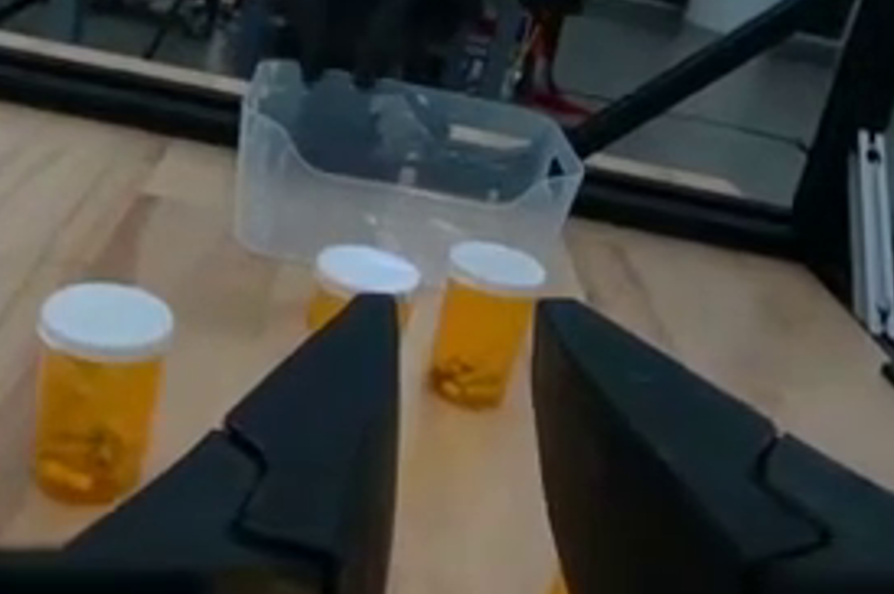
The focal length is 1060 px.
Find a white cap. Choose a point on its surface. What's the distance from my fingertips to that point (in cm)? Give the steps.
Where the fingertips would meet: pixel (481, 353), depth ≈ 11.0 cm
White cap: pixel (102, 318), depth ≈ 36.7 cm
Ahead = object depth - fingertip depth = 36.7 - 11.0 = 25.7 cm
Right of the fingertips ≈ -10.7 cm
Down from the fingertips ≈ 3.3 cm
Total distance = √(ahead² + right² + down²) = √(25.7² + (-10.7)² + 3.3²) = 28.0 cm
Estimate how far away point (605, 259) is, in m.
0.70
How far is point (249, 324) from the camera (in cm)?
52.6
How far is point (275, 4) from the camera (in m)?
0.51
